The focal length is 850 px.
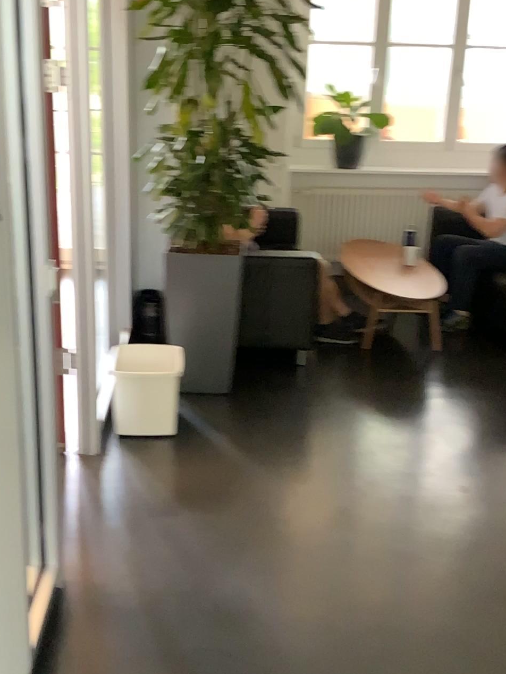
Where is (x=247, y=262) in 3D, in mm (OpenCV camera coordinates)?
(-31, -406, 4602)

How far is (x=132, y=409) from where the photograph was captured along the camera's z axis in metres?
3.78

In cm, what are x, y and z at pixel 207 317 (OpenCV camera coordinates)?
(-23, -10, 426)

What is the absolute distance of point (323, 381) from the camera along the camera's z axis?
4.60m

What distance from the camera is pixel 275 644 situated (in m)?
2.48

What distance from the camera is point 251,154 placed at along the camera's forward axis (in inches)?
161

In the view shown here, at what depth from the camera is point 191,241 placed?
4.14m

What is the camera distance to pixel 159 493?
335 centimetres

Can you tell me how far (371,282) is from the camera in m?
4.83

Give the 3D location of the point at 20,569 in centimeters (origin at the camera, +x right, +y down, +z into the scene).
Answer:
(-57, 57, 208)

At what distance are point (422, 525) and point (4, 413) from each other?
1836 millimetres

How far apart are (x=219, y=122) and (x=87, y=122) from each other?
0.95 metres

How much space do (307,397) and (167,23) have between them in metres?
1.94

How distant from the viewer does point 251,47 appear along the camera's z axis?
12.5 feet

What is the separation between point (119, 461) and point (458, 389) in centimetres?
195

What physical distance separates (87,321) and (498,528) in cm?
181

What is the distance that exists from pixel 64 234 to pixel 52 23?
80 centimetres

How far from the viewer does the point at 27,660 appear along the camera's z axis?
2.05 metres
